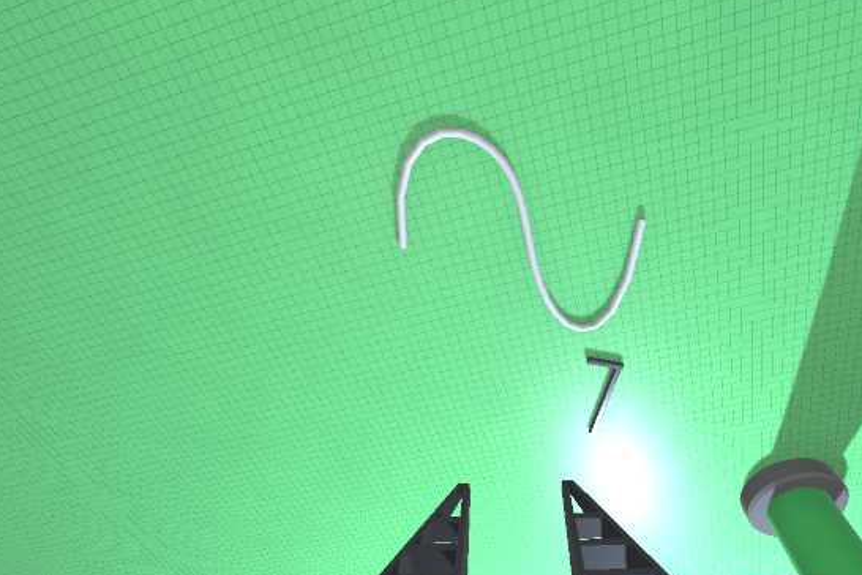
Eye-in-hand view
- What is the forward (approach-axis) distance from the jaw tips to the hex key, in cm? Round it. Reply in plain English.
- The axial distance from the jaws to the hex key is 21cm.
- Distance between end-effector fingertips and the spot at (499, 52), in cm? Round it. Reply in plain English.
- Right now, the spot at (499, 52) is 25cm from the gripper tips.
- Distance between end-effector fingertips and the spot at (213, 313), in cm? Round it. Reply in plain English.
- Distance from the fingertips to the spot at (213, 313): 33cm.
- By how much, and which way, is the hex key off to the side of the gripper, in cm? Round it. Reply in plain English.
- The lateral move that lines the hand up with the hex key is 9cm to the right.
